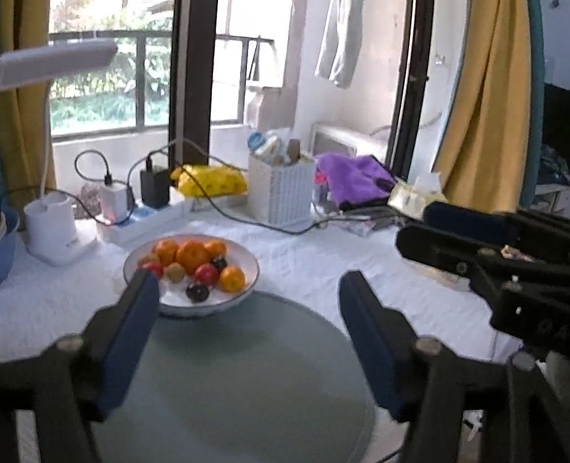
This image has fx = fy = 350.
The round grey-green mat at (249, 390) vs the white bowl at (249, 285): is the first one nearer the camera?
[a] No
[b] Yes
b

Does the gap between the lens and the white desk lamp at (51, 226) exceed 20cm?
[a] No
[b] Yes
b

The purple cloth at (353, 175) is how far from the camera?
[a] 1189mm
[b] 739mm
b

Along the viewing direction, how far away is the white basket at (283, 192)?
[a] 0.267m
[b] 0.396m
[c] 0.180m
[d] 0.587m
d

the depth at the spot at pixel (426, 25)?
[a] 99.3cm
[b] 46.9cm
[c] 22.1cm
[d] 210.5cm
a

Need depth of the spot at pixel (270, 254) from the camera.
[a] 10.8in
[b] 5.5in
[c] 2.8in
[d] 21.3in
d

